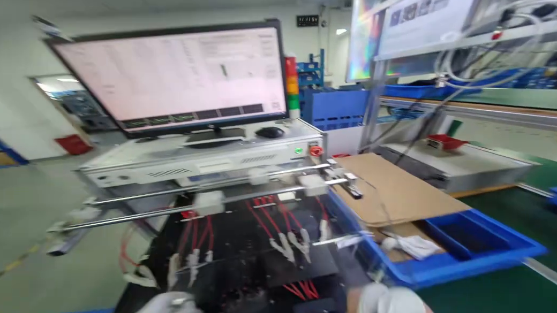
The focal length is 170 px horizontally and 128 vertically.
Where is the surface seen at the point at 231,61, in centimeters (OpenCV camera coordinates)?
(-12.0, -31.8, 40.6)

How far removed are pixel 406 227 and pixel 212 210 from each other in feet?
2.067

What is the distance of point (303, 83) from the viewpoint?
12.786ft

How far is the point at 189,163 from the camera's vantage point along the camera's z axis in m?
0.448

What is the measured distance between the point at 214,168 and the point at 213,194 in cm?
10.6

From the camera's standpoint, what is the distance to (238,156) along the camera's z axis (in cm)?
46.6

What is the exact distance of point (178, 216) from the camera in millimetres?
671

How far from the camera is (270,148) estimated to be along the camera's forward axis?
48.1 centimetres

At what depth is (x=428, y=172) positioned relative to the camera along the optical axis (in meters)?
0.822

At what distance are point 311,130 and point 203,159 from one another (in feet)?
1.164

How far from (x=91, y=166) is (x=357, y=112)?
117.3cm

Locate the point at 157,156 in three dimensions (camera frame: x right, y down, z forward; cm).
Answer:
(-34.3, 0.0, 46.4)

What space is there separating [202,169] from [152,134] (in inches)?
9.64

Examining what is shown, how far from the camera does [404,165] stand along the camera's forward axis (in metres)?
0.920

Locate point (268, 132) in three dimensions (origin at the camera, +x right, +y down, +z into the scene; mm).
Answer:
(-32, -101, 525)

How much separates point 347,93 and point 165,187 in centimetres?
107.4

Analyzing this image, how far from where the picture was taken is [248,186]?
72.0 cm

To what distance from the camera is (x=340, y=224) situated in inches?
25.45
